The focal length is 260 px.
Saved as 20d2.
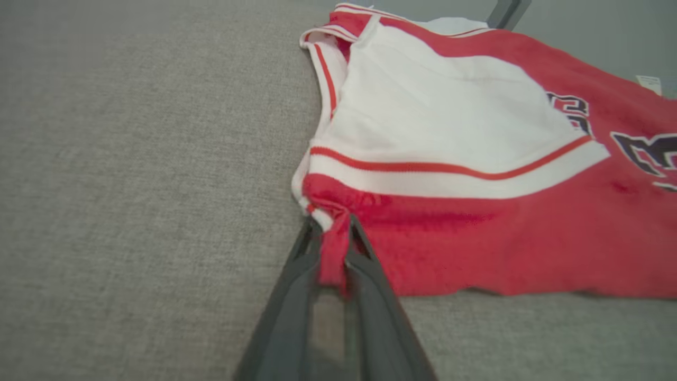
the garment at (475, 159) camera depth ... 0.12 m.
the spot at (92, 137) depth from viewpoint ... 0.11 m.
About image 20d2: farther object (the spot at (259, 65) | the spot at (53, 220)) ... The spot at (259, 65).
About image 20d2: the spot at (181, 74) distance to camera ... 0.14 m.
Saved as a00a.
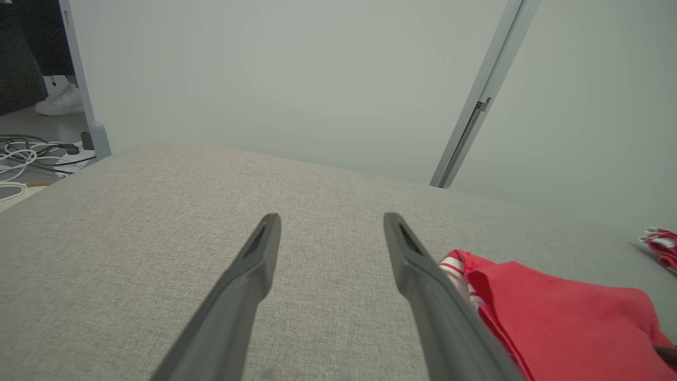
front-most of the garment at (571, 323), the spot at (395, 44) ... The garment at (571, 323).
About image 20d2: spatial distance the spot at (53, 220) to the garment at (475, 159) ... 0.17 m.
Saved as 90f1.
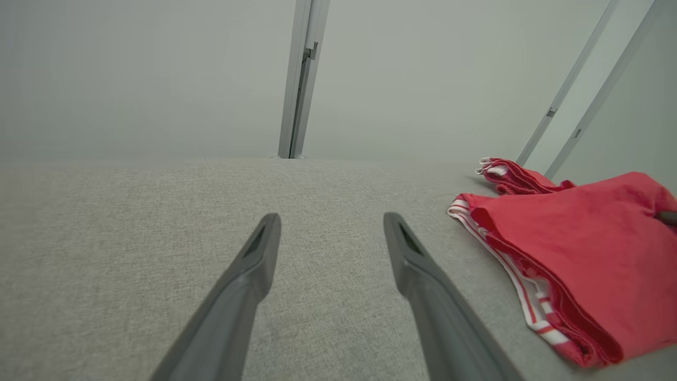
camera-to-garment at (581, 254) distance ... 0.22 m.
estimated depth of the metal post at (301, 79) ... 0.59 m.
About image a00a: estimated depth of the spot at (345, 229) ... 0.28 m.
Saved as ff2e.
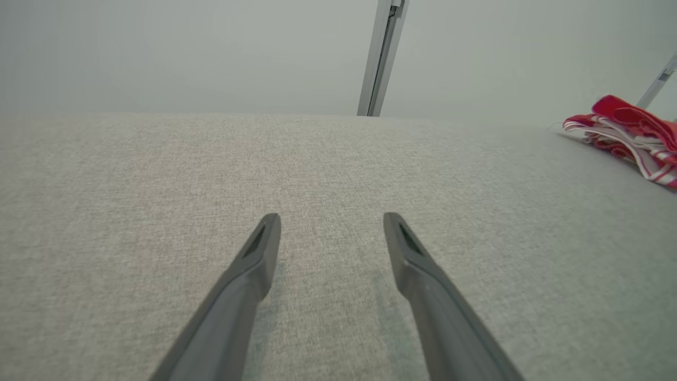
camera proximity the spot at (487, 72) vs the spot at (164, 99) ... The spot at (164, 99).
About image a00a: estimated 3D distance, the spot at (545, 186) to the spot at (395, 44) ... 0.61 m.
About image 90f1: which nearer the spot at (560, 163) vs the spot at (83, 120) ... The spot at (83, 120).
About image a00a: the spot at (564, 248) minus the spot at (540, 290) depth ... 0.13 m.
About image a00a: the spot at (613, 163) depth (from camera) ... 0.71 m.
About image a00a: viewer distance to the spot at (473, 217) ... 0.36 m.
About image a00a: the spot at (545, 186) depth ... 0.76 m.
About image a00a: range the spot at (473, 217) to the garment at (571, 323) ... 0.18 m.
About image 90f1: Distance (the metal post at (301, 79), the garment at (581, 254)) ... 0.58 m.
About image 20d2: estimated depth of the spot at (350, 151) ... 0.11 m.
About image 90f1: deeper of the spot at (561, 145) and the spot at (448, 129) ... The spot at (561, 145).
